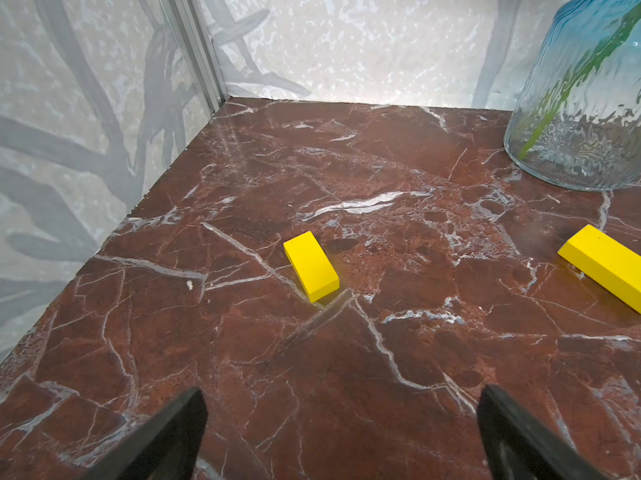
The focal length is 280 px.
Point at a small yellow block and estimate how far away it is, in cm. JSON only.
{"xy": [614, 267], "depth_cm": 19.3}
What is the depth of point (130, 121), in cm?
31.5
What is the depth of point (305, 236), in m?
0.223
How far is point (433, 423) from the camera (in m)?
0.154
